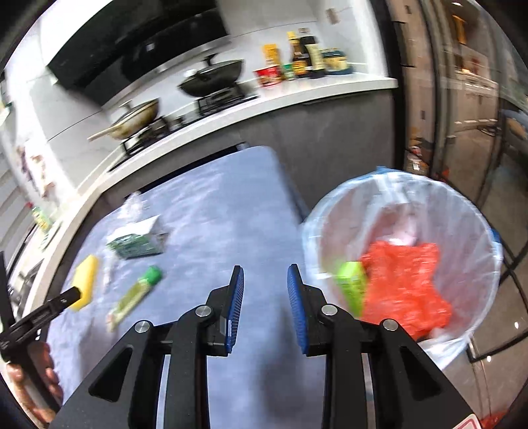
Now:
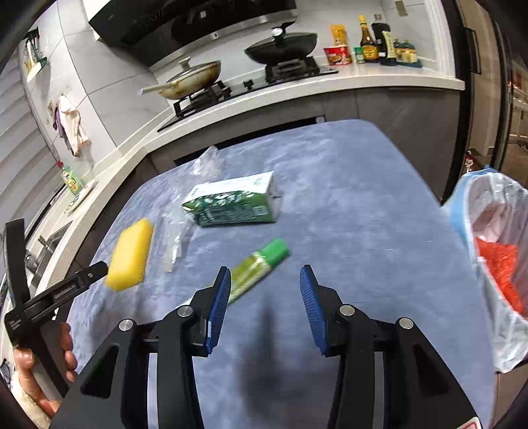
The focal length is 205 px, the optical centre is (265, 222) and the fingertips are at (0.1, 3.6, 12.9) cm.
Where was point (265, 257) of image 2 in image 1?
[145, 279]
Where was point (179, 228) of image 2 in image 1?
[110, 260]
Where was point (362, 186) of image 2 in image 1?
[226, 216]
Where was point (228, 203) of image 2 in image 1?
[128, 242]
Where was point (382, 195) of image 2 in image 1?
[240, 221]
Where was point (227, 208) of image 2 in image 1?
[130, 246]
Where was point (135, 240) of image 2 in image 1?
[86, 271]
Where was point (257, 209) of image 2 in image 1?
[146, 245]
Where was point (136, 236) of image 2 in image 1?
[87, 268]
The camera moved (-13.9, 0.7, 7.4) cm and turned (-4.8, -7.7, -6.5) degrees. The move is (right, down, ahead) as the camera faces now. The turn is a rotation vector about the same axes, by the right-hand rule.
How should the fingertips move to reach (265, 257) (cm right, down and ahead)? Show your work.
In image 1: (145, 279)
Lens distortion: too large to triangulate
Depth ≈ 19.2 cm
Right of the camera = (x − centre x) × depth ÷ focal length = (265 − 265) × 19.2 ÷ 205 = 0.0 cm
Down from the camera = (y − centre y) × depth ÷ focal length = (257 − 222) × 19.2 ÷ 205 = 3.3 cm
Offset = (right, down, depth) − fingertips = (0.0, 3.3, 19.2) − (0.1, 3.6, 12.9) = (-0.1, -0.3, 6.3) cm
Would the fingertips close on that exact spot? no
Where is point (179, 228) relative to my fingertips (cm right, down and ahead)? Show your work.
In image 1: (110, 260)
Lens distortion: too large to triangulate
Depth ≈ 26.5 cm
Right of the camera ≈ -11.9 cm
Down from the camera ≈ 0.8 cm
Offset = (right, down, depth) − fingertips = (-11.9, 0.8, 26.5) − (0.1, 3.6, 12.9) = (-12.0, -2.8, 13.6) cm
Would the fingertips close on that exact spot? no
